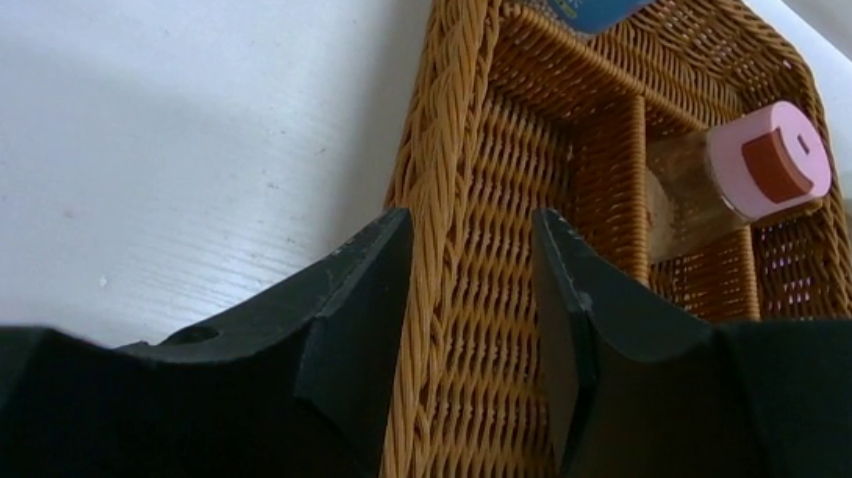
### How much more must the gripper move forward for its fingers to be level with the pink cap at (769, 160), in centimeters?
Around 8.3 cm to go.

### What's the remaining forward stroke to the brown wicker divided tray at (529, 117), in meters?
The brown wicker divided tray at (529, 117): 0.145 m.

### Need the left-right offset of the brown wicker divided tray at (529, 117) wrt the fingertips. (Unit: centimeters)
Close to 2.7 cm right.

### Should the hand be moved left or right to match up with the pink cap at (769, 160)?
Right, I think.

